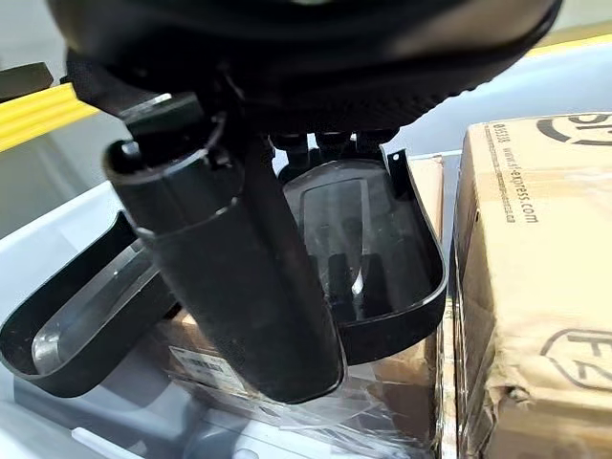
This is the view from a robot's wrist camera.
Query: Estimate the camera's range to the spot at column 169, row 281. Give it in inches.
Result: I'd say 3 in.
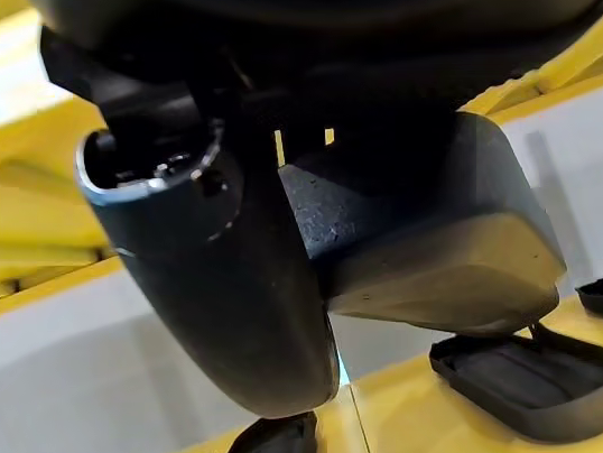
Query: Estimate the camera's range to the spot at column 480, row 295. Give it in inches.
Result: I'd say 4 in.
